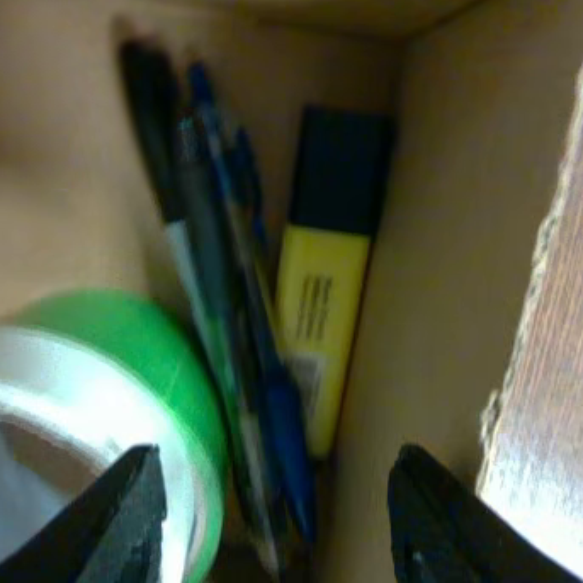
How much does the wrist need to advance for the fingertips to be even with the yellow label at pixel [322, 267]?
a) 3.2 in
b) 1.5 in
a
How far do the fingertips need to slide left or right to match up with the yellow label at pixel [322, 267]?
right: 0.4 in
